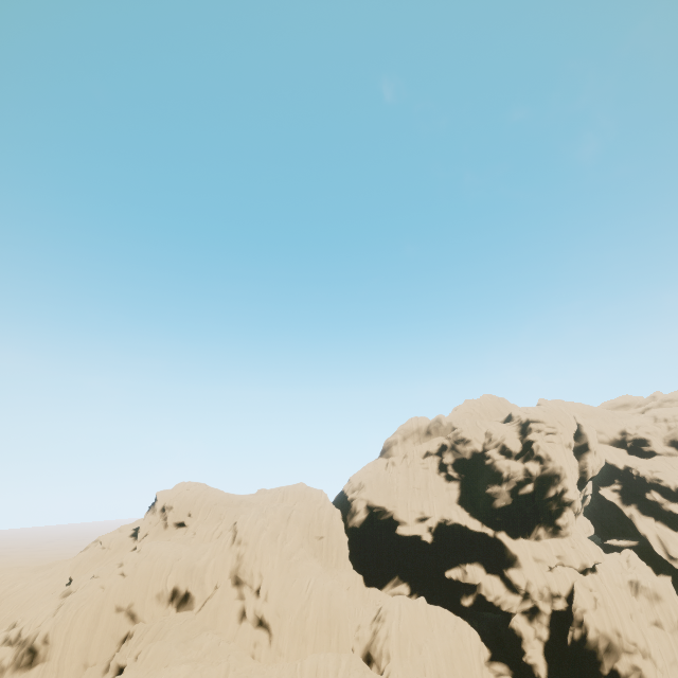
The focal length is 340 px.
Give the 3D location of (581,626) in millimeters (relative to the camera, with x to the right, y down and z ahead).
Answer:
(26554, 31551, 37188)

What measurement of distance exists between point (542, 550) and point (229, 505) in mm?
43666

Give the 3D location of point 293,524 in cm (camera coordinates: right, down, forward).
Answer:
(-638, 2636, 4806)

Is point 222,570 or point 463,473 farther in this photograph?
point 463,473

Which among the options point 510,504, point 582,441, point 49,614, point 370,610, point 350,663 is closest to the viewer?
point 350,663

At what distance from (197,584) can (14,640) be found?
54.4 ft

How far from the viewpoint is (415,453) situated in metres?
63.2

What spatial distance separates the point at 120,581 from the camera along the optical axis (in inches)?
1389

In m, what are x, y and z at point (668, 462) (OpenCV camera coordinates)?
(56.79, 21.24, 58.34)

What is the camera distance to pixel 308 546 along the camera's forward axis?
156ft

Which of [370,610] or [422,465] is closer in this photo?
[370,610]

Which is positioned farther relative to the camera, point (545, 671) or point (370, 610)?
point (370, 610)

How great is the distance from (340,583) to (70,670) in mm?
28741

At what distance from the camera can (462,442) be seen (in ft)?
196

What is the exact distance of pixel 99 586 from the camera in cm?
3525

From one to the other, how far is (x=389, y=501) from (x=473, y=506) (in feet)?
41.7

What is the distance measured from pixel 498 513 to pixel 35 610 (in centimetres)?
5592

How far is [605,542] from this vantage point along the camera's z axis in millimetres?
54938

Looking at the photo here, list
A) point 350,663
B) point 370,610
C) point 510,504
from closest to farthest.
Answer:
1. point 350,663
2. point 370,610
3. point 510,504

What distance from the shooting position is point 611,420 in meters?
72.9

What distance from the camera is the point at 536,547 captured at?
45.0 metres

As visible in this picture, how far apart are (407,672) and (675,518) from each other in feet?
156

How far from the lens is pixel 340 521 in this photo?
5528 centimetres
